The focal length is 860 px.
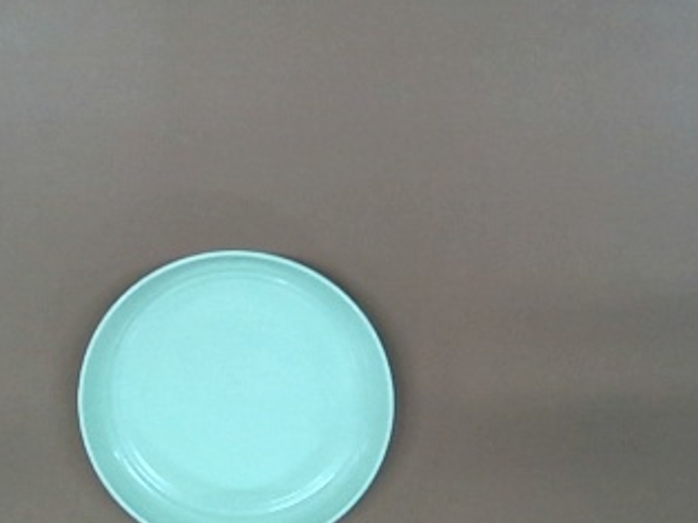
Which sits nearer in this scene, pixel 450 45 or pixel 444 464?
pixel 450 45

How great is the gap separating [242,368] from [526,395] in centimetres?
18.6

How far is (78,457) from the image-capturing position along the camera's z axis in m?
0.566

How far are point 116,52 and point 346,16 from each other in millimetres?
145

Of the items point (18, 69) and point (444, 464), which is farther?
point (444, 464)

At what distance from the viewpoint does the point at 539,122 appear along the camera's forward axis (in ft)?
1.784

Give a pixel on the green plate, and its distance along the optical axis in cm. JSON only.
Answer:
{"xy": [235, 402], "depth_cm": 55.9}

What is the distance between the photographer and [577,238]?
556 millimetres

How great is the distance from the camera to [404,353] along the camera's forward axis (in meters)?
0.563

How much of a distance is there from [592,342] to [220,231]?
25.2 cm

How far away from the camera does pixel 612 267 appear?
0.560 m

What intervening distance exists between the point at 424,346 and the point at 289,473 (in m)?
0.122

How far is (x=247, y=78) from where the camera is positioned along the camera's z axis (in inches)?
20.95

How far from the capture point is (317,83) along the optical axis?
0.534m

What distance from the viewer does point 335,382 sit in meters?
0.558

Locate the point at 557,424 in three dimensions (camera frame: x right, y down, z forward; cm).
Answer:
(13.6, 10.7, 57.5)

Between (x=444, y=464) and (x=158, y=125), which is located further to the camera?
(x=444, y=464)

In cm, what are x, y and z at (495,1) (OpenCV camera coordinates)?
(9.0, -16.1, 53.1)
